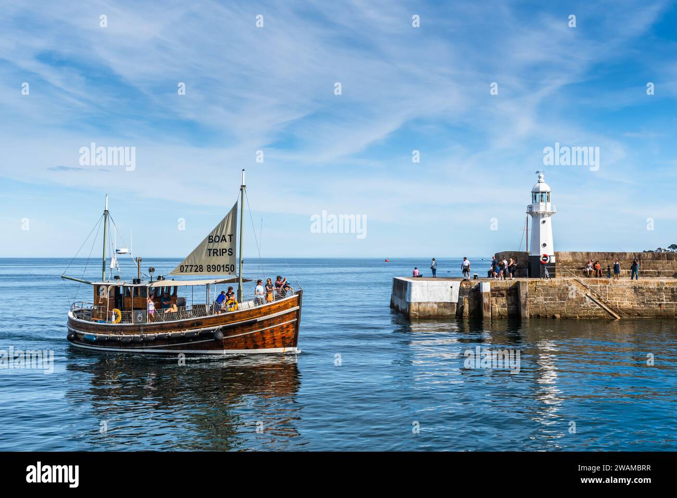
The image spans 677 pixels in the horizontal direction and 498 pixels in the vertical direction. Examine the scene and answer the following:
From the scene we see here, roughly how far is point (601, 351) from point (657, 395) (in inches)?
344

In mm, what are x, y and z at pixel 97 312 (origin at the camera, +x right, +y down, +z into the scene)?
(-13582, 3597, 29125)

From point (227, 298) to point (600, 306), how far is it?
27381 millimetres

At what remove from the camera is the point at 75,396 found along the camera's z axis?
19734 millimetres

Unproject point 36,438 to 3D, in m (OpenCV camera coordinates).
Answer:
(-8.69, 5.46, 14.84)

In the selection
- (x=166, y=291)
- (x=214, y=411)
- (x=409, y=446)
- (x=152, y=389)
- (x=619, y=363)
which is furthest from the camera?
(x=166, y=291)

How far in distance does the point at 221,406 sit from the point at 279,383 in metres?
3.64

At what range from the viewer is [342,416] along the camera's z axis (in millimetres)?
16391

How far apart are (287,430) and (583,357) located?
1720 cm

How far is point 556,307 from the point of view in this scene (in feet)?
125

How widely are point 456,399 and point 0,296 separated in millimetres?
71847

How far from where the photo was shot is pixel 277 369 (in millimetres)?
23578

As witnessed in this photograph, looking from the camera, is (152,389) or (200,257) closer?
(152,389)

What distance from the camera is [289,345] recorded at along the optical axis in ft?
88.4

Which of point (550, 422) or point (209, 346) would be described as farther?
point (209, 346)

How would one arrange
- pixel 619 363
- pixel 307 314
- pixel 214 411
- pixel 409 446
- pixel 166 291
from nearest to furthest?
pixel 409 446
pixel 214 411
pixel 619 363
pixel 166 291
pixel 307 314

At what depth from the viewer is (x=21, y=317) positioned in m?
46.0

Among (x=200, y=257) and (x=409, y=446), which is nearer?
(x=409, y=446)

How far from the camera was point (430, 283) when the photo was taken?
1523 inches

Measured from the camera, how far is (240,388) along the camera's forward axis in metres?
20.2

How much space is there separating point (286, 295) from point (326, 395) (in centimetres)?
876

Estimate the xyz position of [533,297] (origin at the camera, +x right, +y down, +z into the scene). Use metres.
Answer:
(14.35, 3.55, 38.09)

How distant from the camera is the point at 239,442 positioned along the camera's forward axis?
14.3 meters
